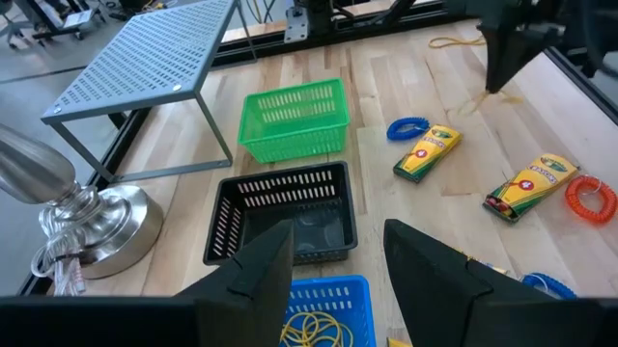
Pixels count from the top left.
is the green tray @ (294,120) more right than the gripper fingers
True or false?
false
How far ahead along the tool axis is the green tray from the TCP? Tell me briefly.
The green tray: 410 millimetres.
